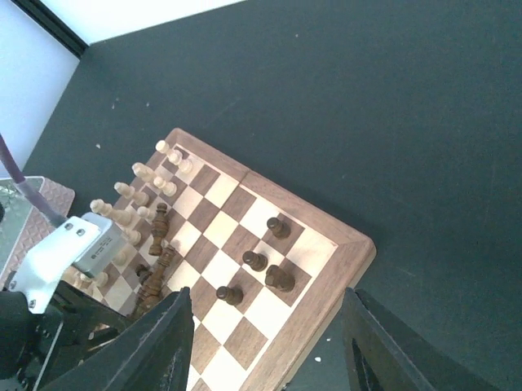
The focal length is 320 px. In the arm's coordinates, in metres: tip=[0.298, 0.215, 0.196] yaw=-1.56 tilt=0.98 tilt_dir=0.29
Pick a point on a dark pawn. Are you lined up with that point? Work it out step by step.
Dark pawn: pixel (280, 228)
Spot straight below the gripper: (359, 339)
Gap right in the picture ≈ -0.048 m
Gap up in the picture ≈ 0.086 m
Picture right, in the arm's axes = (cos(yaw), sin(yaw)) = (cos(-1.56), sin(-1.56)) = (0.011, -1.000)
Picture up, in the arm's axes = (-sin(yaw), cos(yaw)) = (1.000, 0.011)
Move = gap right × picture right + gap up × picture up = -0.048 × (0.011, -1.000) + 0.086 × (1.000, 0.011) = (0.085, 0.049) m
New position = tip + move = (0.298, 0.215) + (0.085, 0.049) = (0.383, 0.264) m
Length of the move = √(0.085² + 0.049²) = 0.098 m
Lined up (within 0.02 m)? 0.098 ≥ 0.02, so no
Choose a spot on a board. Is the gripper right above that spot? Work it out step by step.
Board: pixel (253, 344)
Spot straight below the gripper: (359, 339)
Gap right in the picture ≈ -0.081 m
Gap up in the picture ≈ -0.003 m
Picture right, in the arm's axes = (cos(yaw), sin(yaw)) = (cos(-1.56), sin(-1.56)) = (0.011, -1.000)
Picture up, in the arm's axes = (-sin(yaw), cos(yaw)) = (1.000, 0.011)
Move = gap right × picture right + gap up × picture up = -0.081 × (0.011, -1.000) + (-0.003) × (1.000, 0.011) = (-0.004, 0.081) m
New position = tip + move = (0.298, 0.215) + (-0.004, 0.081) = (0.294, 0.296) m
Length of the move = √((-0.004)² + 0.081²) = 0.081 m
Lined up (within 0.02 m)? 0.081 ≥ 0.02, so no
